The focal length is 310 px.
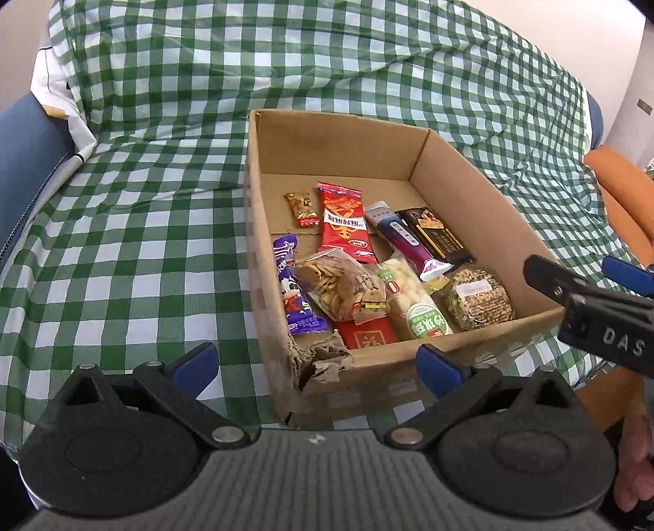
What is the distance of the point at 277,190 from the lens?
406 millimetres

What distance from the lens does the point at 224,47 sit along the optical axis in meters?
0.453

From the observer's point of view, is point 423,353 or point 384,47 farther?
point 384,47

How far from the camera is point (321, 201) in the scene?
1.277 feet

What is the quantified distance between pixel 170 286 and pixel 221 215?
13.6 cm

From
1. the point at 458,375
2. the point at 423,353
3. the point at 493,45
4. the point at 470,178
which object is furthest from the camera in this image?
the point at 493,45

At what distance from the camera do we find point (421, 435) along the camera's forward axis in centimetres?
5.9

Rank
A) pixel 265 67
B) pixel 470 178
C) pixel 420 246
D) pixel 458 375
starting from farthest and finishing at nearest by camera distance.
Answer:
pixel 265 67 → pixel 470 178 → pixel 420 246 → pixel 458 375

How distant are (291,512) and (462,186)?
425mm

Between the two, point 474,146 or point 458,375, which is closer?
point 458,375

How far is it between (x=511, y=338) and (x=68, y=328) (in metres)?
0.422

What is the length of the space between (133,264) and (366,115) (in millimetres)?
547

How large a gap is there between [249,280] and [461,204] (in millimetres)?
299

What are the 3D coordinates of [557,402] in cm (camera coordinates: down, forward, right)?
(4.0, 6.6, 7.4)

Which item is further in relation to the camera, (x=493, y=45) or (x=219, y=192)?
(x=493, y=45)

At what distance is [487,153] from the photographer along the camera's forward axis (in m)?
0.695

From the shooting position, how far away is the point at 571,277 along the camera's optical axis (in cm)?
13.1

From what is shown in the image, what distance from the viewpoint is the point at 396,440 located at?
0.058 metres

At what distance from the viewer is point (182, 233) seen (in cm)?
36.5

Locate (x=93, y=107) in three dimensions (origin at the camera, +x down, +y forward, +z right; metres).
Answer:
(-0.329, 0.409, -0.448)

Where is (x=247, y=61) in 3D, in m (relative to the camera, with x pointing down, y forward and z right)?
(-0.418, 0.481, -0.142)

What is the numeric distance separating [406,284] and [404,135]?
263 millimetres

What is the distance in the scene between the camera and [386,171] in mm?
470
